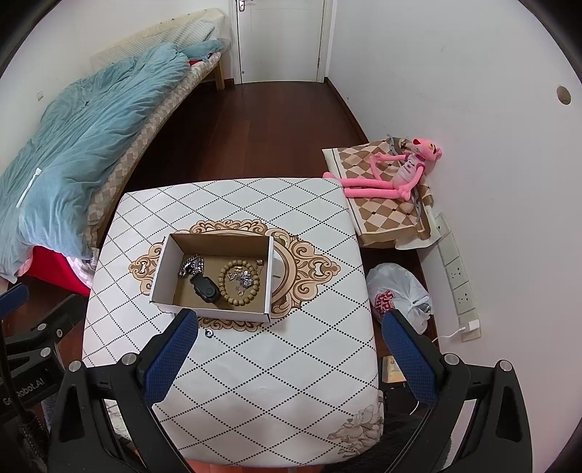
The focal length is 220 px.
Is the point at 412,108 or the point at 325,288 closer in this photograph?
the point at 325,288

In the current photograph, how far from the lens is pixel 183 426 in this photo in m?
0.243

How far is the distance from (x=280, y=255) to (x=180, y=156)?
1205 mm

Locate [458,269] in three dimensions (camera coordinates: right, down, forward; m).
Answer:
(0.544, 0.070, 0.571)

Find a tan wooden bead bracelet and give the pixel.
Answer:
(222, 279)

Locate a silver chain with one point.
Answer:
(191,266)

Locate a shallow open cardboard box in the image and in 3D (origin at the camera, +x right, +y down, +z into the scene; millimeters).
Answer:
(212,313), at (-111, 95, 301)

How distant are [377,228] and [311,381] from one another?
0.562 m

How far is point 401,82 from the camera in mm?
715

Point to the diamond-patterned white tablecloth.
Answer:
(291, 363)

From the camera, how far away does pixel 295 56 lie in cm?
162.0

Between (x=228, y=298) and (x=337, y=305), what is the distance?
0.180 metres

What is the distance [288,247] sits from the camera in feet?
1.350

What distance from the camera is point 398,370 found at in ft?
1.971

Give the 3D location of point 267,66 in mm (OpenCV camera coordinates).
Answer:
(-224, -1817, 1700)

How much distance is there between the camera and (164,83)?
0.719 metres

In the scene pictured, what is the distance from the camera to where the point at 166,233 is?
0.419m

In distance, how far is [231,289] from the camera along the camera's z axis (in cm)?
36.6

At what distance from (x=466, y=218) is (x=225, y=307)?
0.698 meters

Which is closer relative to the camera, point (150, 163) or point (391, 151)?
point (391, 151)

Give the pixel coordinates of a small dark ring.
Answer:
[207,334]

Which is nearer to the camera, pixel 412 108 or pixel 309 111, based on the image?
pixel 412 108
